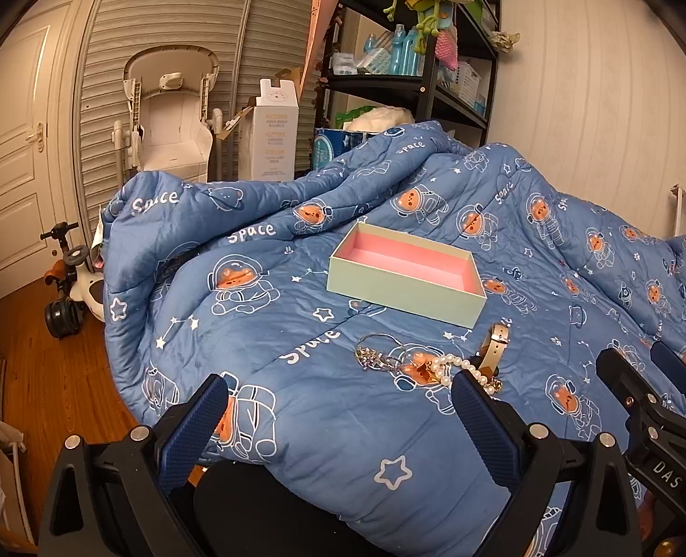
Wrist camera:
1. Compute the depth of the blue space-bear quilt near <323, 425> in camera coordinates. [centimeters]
18.8 cm
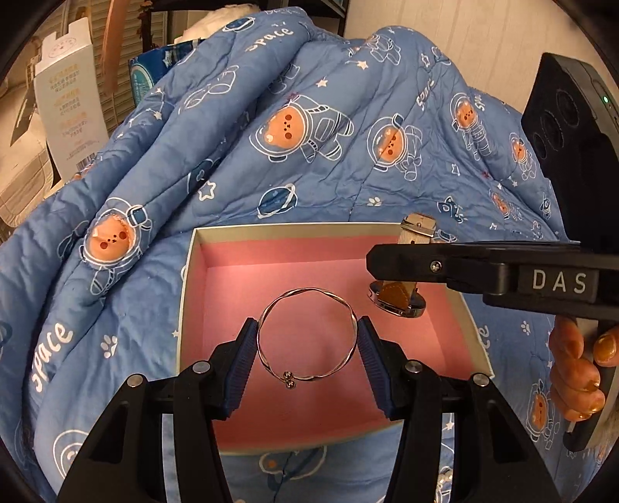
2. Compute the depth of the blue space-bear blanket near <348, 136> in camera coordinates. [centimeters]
24.8 cm
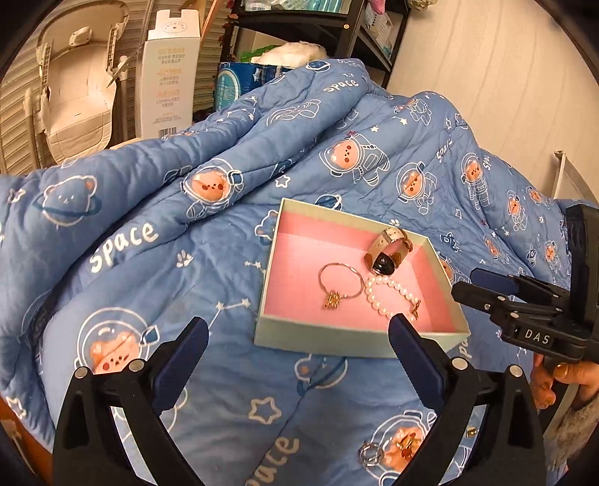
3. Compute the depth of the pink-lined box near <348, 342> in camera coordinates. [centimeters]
16.1 cm
